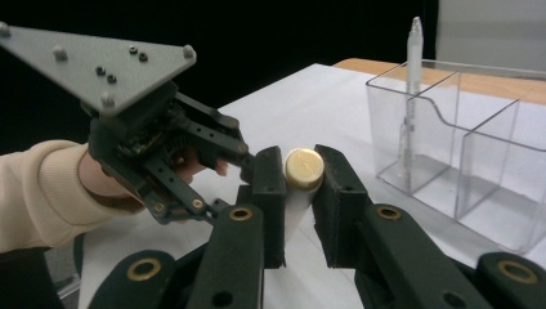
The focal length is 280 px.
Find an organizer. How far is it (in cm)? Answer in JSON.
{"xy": [460, 131], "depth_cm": 17.4}
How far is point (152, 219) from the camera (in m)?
0.324
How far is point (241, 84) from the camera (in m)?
1.107
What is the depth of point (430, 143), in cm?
19.9
